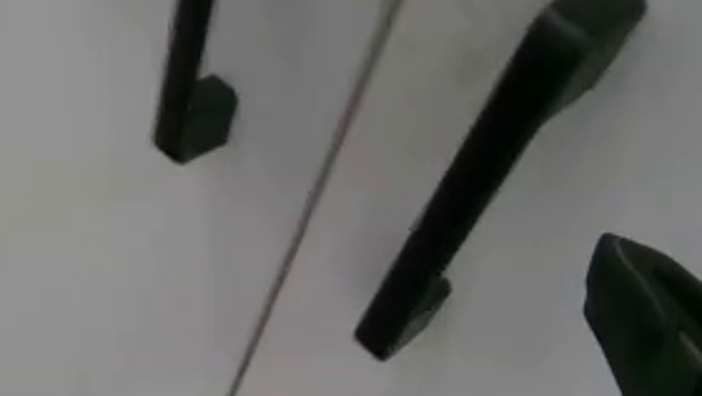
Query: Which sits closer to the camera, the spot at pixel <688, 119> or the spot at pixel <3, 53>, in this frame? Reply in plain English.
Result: The spot at pixel <688, 119> is closer.
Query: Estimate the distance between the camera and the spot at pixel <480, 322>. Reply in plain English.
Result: The spot at pixel <480, 322> sits about 0.218m away.
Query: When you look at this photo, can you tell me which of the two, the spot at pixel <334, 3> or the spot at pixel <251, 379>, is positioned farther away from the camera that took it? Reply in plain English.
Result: The spot at pixel <251, 379> is further away.
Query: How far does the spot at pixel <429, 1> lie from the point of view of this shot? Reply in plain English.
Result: The depth is 0.192m.
